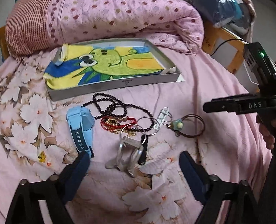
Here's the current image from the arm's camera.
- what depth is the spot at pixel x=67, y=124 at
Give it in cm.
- Roughly 20.1 centimeters.
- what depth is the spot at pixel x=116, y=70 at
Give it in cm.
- Roughly 33.0 centimeters.
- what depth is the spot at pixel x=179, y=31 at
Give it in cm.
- Roughly 46.0 centimeters.
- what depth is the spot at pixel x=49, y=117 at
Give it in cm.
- Roughly 19.9 centimeters.
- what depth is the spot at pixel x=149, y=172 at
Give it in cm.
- Roughly 17.5 centimeters.
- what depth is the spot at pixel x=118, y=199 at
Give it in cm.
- Roughly 14.1 centimeters.
